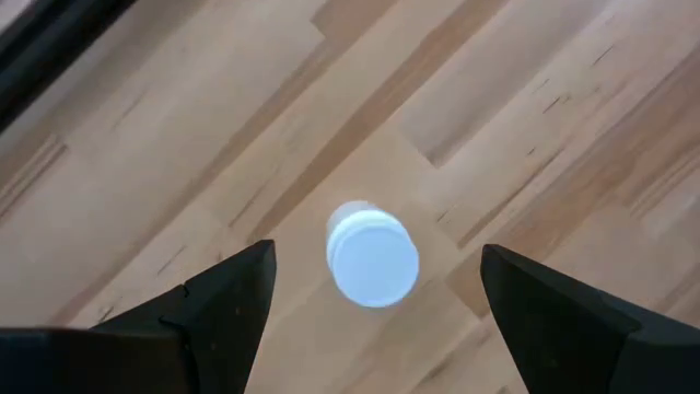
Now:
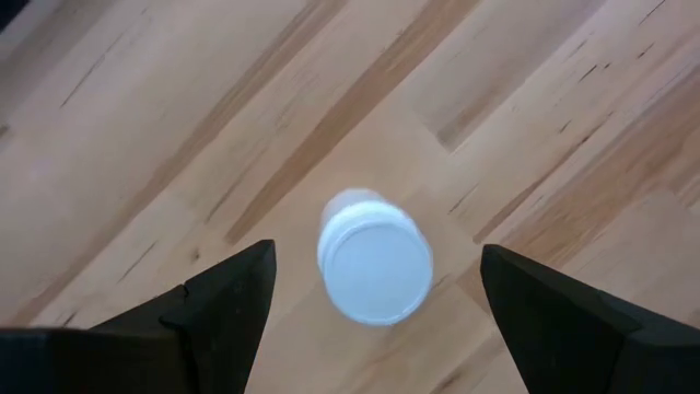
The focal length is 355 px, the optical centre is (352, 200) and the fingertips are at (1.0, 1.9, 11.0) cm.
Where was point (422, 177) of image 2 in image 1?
[413, 191]
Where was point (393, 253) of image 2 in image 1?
[387, 251]
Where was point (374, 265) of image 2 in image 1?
[372, 260]
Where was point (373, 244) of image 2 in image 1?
[371, 243]
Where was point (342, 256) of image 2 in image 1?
[347, 254]
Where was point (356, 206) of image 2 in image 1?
[356, 214]
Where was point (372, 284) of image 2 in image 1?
[370, 275]
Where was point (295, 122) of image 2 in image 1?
[303, 147]
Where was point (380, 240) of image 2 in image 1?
[377, 240]
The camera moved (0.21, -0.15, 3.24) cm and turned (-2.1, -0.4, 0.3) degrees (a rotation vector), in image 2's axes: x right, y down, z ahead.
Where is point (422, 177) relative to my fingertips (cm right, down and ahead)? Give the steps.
In image 1: (413, 191)
Lens distortion: small
Corrected for the turn = (413, 191) rotated by (2.1, 0.4, -0.3) degrees = (416, 178)
Shift in x = 416 - 422 = -6 px, too small to triangulate
Estimated depth ≈ 18.3 cm
Right of the camera = (x - centre x) · depth / focal length = (422 - 352) · 18.3 / 355 = 3.6 cm
Down from the camera = (y - centre y) · depth / focal length = (177 - 200) · 18.3 / 355 = -1.2 cm
Offset = (right, down, depth) - fingertips = (3.6, -1.2, 18.3) - (1.0, 1.9, 11.0) = (2.6, -3.1, 7.3) cm
Between the fingers? no
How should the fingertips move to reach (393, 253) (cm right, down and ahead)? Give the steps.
In image 1: (387, 251)
Lens distortion: small
Corrected for the turn = (387, 251) rotated by (2.1, 0.4, -0.3) degrees = (390, 238)
Shift in y = 238 - 253 = -15 px
Pixels from centre = 238 - 200 = 38 px
Depth = (focal length · move down - pixels from centre · move ahead) / shift = (355 · (-0.15) - 38 · 3.24) / (-15) = (-53.25 - 123.12) / (-15) = -176.37 / (-15) = 11.8 cm
Right of the camera = (x - centre x) · depth / focal length = (393 - 352) · 11.8 / 355 = 1.4 cm
Down from the camera = (y - centre y) · depth / focal length = (253 - 200) · 11.8 / 355 = 1.8 cm
Offset = (right, down, depth) - fingertips = (1.4, 1.8, 11.8) - (1.0, 1.9, 11.0) = (0.4, -0.1, 0.8) cm
Between the fingers? maybe
